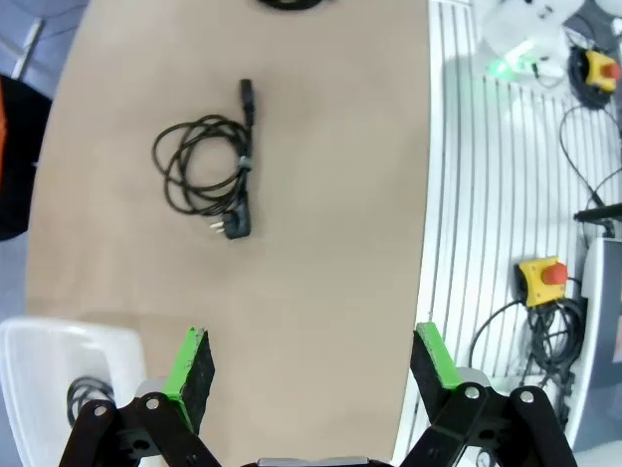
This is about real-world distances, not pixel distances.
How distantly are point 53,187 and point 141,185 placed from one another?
0.168m

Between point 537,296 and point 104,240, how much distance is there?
0.702m

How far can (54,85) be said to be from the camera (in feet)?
4.549

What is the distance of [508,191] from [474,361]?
1.072 ft

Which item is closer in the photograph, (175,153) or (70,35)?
(175,153)

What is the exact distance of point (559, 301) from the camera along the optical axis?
0.574m

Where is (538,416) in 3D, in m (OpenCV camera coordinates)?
(0.063, 0.051, 0.077)

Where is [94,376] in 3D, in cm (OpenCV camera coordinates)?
(-32.2, 21.0, 43.7)

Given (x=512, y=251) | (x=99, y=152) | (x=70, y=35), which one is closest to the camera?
(x=99, y=152)

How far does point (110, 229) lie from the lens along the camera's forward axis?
45.7 cm

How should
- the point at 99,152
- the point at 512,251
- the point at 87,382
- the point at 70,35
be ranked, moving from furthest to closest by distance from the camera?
the point at 70,35 > the point at 512,251 > the point at 99,152 > the point at 87,382

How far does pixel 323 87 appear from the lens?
1.545 feet

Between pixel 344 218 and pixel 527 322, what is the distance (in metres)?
0.446

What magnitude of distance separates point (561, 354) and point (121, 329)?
793mm

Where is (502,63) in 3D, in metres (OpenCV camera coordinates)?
(0.395, -0.355, 0.618)

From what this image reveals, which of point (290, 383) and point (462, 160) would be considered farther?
point (462, 160)

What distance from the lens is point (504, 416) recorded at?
0.086 m

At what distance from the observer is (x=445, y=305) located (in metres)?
0.600

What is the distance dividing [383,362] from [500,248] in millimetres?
334

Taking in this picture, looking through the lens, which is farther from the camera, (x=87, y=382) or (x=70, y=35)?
(x=70, y=35)

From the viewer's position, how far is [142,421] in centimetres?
8.4

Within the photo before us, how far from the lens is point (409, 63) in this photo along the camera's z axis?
1.557 ft

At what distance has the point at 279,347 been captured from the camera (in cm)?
44.9
